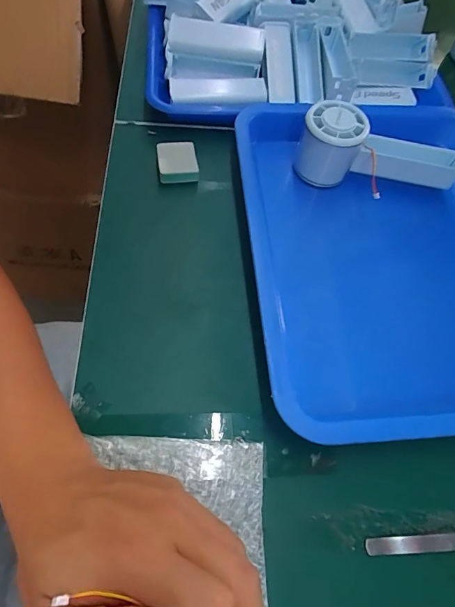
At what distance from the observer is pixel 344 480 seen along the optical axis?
277mm

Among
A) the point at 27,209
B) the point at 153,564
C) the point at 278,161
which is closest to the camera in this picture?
the point at 153,564

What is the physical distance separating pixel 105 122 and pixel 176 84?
293 millimetres

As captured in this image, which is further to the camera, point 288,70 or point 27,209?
point 27,209

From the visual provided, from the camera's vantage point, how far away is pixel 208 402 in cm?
29.1

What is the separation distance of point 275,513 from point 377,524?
68 mm

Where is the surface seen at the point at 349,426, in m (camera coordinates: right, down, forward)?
(0.080, 0.081, 0.261)

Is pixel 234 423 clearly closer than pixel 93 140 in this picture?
Yes

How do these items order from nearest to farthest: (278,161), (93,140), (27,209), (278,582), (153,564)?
(153,564) < (278,582) < (278,161) < (93,140) < (27,209)

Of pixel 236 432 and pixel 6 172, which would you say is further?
pixel 6 172

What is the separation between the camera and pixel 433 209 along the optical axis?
1.347 ft

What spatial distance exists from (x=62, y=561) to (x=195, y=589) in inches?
2.40

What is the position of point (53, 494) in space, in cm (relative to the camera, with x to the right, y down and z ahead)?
(-9.3, 10.2, 21.0)

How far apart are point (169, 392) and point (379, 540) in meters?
0.170

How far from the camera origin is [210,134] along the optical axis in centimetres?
42.3

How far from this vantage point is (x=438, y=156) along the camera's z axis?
0.374 m

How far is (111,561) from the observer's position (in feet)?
0.562

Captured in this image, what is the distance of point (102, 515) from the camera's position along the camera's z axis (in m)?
0.190

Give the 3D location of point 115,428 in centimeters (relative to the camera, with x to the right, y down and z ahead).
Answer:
(-7.8, 8.7, 27.5)

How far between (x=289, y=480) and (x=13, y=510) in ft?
0.556

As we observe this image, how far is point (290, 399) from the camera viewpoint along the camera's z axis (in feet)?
0.869

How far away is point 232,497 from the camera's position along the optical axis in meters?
0.260

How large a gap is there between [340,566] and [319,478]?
0.168 feet
